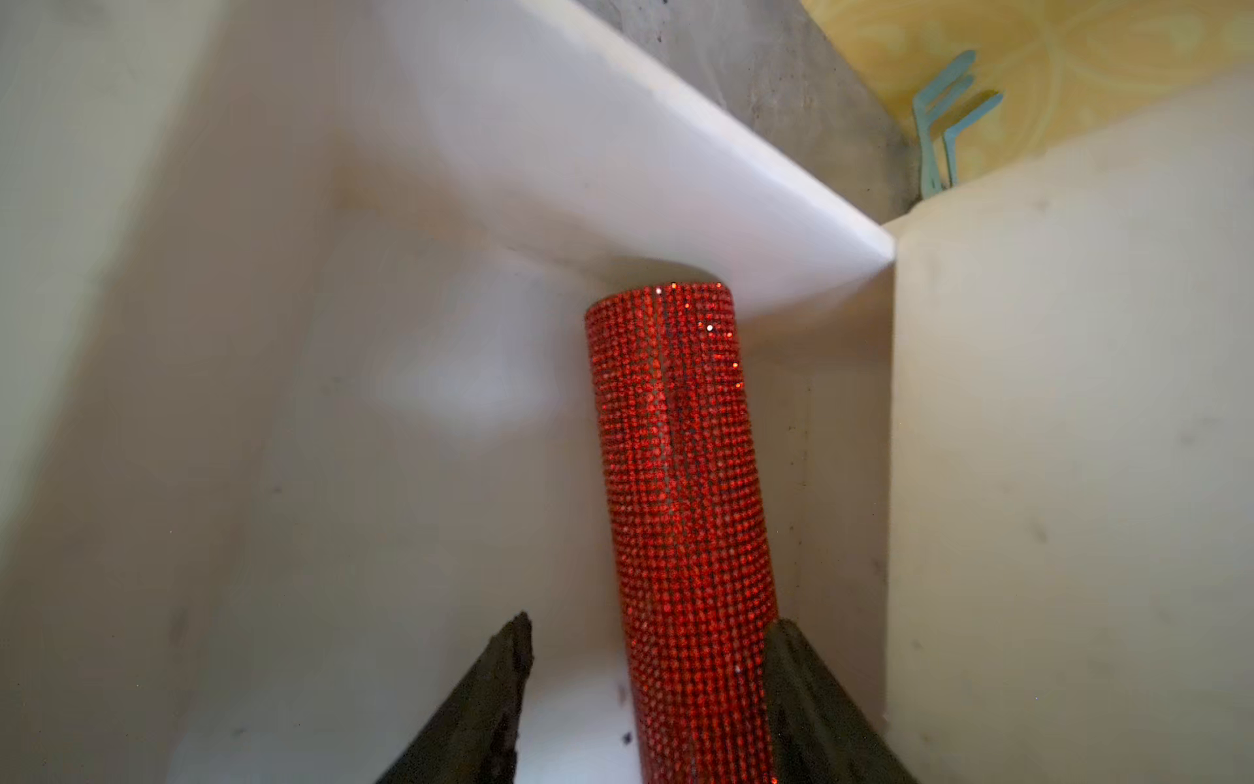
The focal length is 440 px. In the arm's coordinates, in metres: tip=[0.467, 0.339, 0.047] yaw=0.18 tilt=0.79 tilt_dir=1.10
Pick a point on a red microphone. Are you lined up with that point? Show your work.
Red microphone: pixel (685, 508)
Spot straight below the gripper: (568, 595)
Gap right in the picture ≈ 0.010 m
Gap up in the picture ≈ 0.027 m
Picture right, in the arm's axes = (cos(yaw), sin(yaw)) = (cos(0.18), sin(0.18)) = (0.984, 0.179)
Picture up, in the arm's axes = (-sin(yaw), cos(yaw)) = (-0.179, 0.984)
Move = gap right × picture right + gap up × picture up = 0.010 × (0.984, 0.179) + 0.027 × (-0.179, 0.984) = (0.005, 0.028) m
New position = tip + move = (0.467, 0.339) + (0.005, 0.028) = (0.472, 0.367) m
Distance to move = √(0.005² + 0.028²) = 0.028 m
Lined up (within 0.02 m)? 0.028 ≥ 0.02, so no
